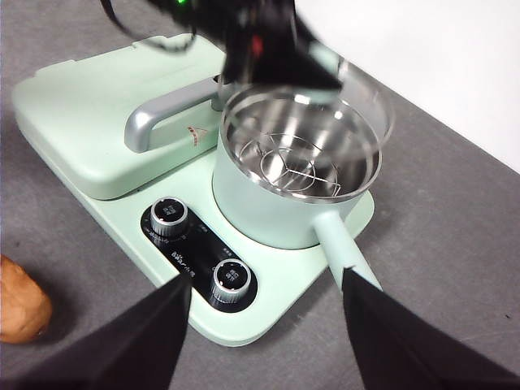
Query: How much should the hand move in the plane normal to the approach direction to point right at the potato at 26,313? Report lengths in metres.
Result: 0.189 m to the left, then 0.120 m down
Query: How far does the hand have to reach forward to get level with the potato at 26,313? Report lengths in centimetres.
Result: about 13.2 cm
